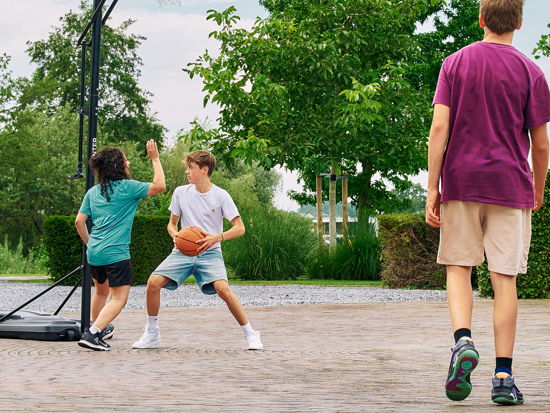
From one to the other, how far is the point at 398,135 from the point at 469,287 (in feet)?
61.1

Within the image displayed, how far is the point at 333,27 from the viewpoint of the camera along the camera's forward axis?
24.1 meters

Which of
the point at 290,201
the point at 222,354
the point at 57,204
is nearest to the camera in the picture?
the point at 222,354

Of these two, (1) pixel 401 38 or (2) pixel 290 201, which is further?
(2) pixel 290 201

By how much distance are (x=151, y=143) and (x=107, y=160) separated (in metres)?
0.64

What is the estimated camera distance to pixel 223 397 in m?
5.96

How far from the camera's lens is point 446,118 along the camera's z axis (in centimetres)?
525

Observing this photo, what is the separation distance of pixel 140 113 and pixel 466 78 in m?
60.3

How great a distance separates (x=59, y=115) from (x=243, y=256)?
3775 cm

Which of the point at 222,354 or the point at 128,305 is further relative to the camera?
the point at 128,305

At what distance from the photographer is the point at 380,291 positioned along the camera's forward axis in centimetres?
1700

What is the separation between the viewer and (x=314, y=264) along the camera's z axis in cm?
2062

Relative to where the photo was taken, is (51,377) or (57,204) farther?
(57,204)

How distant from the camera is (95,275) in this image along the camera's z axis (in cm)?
920

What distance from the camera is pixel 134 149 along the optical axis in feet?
183

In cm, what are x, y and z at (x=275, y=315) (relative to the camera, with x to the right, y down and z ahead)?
(1, 132, 1264)

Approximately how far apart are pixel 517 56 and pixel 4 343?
5.96m

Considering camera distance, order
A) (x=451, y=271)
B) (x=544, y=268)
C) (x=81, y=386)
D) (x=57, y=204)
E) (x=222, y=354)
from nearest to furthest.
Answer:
(x=451, y=271) < (x=81, y=386) < (x=222, y=354) < (x=544, y=268) < (x=57, y=204)

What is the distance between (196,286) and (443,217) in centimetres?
1344

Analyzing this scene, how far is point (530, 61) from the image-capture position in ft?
17.2

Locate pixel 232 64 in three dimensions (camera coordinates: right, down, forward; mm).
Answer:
(-960, -3248, 23522)

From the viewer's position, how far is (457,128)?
5261 millimetres

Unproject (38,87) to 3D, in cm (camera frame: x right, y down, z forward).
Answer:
(-1361, -692, 6058)
